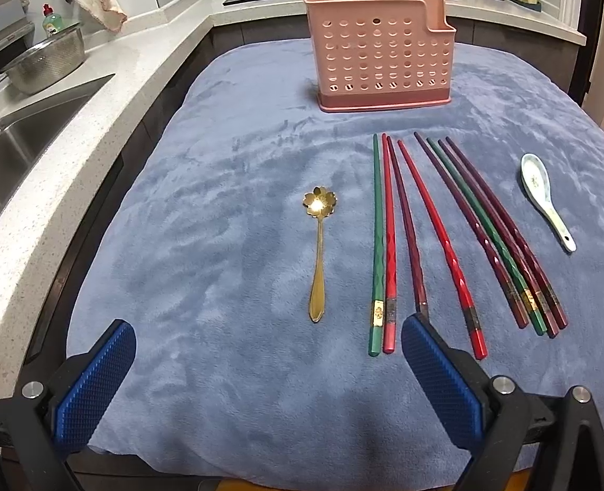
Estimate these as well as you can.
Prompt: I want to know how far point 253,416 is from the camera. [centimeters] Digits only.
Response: 18.8

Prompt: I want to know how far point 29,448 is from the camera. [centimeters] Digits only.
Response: 4.0

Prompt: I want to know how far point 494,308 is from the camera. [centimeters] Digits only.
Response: 21.5

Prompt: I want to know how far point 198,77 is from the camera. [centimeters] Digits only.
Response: 55.9

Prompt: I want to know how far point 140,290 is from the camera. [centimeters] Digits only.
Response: 25.2

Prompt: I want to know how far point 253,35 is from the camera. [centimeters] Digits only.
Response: 78.3

